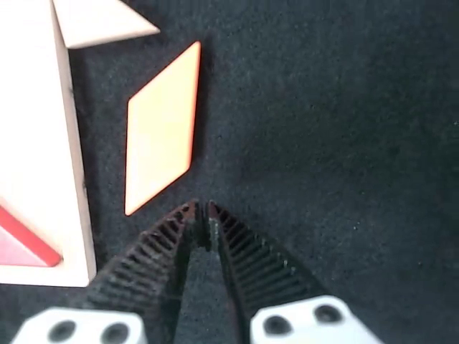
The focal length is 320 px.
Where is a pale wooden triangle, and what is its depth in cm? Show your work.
Location: (101, 21)
Opposite edges: (59, 24), (153, 24)
Size in pixels = 153 − 59 = 94 px
Real size ≈ 3.5 cm
Depth = focal length × real size / size in pixels = 320 × 3.5 / 94 = 11.9 cm
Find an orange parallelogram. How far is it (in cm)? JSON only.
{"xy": [161, 129], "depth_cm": 12.9}
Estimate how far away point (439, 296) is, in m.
0.157
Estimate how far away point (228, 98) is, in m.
0.134
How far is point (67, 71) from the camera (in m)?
0.132
